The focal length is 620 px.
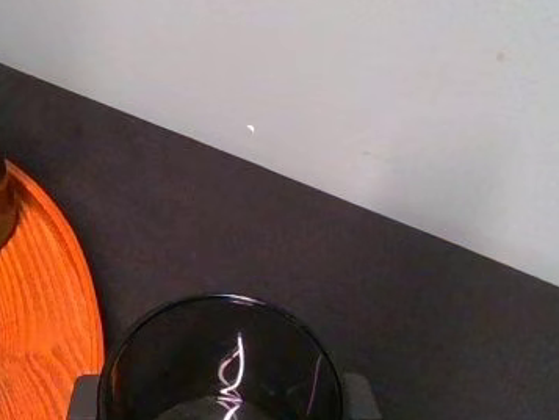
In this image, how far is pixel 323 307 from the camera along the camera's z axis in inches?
10.39

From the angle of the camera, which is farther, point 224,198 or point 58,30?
point 58,30

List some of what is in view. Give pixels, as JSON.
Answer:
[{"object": "glass", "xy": [223, 406]}]

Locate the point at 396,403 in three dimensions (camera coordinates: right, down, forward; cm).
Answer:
(4.2, 7.1, 23.3)

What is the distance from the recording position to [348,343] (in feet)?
0.82

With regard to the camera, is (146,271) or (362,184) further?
(362,184)

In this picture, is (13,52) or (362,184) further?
(13,52)

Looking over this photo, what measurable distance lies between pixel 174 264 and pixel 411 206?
0.388ft

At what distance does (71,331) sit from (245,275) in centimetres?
7.9

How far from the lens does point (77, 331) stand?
9.23 inches

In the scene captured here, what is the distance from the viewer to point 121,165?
1.061ft

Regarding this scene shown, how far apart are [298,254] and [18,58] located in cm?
23.8

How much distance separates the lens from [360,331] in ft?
0.84

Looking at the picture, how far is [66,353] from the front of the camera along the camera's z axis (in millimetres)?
227

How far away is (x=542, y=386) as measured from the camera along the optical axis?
0.24 meters

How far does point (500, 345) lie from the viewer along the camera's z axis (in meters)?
0.26

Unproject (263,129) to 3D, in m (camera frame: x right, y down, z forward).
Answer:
(-0.009, -0.042, 0.324)

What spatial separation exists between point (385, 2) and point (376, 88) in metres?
0.04
